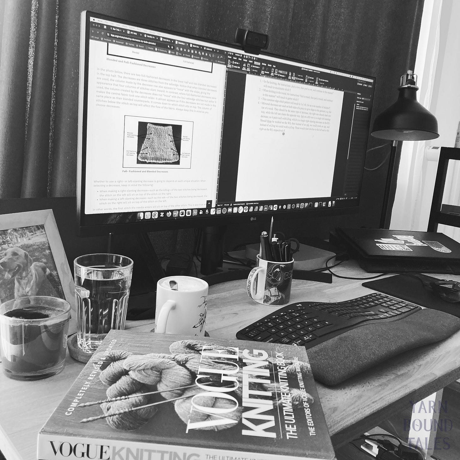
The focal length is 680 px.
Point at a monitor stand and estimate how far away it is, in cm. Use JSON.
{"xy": [240, 274], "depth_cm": 139.9}
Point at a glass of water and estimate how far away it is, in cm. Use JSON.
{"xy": [100, 296], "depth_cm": 104.1}
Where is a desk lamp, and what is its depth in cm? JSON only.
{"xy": [402, 130], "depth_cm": 158.6}
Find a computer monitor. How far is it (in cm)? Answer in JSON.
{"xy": [210, 133], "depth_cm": 129.1}
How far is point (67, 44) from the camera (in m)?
1.296
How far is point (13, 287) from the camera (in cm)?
104.8
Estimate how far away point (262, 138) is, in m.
1.375
